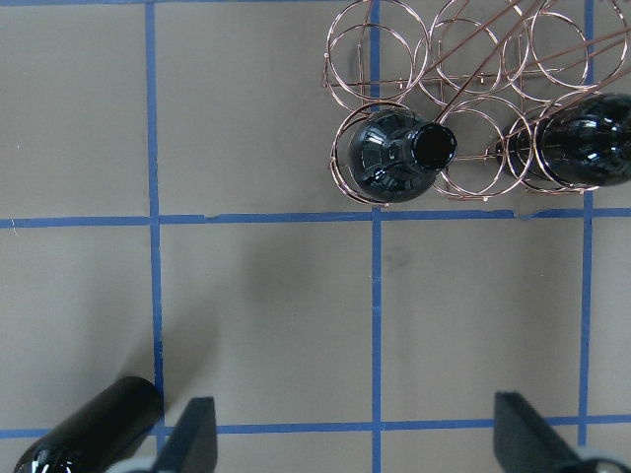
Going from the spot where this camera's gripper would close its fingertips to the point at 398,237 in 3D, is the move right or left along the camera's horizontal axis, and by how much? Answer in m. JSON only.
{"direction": "right", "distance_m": 0.075}

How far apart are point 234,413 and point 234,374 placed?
4.4cm

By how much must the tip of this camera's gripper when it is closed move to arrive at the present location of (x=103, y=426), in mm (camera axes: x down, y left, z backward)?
(111, 205, -244)

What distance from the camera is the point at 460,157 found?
0.498 metres

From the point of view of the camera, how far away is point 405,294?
0.510m

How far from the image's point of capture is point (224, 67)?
1.608 feet

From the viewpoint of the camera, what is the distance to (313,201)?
0.502 m

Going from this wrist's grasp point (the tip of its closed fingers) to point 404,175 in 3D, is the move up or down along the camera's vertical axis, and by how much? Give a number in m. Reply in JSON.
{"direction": "up", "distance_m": 0.101}

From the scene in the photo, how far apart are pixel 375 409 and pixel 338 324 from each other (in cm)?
10.6

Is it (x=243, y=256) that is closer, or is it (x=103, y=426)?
(x=103, y=426)

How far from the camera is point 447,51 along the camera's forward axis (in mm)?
496

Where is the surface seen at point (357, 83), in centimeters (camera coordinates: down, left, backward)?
(-16.3, -3.9, -49.3)

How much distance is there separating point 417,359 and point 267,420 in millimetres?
183

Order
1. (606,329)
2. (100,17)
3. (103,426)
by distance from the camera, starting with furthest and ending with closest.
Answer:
(606,329)
(100,17)
(103,426)

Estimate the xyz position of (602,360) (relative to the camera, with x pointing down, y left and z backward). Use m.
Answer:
(0.145, -0.322, -0.519)

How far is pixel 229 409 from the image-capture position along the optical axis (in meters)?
0.514

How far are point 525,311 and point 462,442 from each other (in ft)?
0.547

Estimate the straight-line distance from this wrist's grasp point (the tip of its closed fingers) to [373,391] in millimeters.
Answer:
379

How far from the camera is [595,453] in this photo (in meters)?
0.526

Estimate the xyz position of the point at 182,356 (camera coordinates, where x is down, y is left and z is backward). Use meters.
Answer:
(0.137, 0.155, -0.510)

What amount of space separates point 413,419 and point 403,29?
1.427 feet

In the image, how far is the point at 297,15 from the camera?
48.8cm

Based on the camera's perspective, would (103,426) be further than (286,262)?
No

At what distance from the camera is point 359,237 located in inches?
19.89

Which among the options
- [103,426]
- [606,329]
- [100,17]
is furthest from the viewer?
[606,329]

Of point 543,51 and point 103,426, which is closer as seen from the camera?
point 103,426
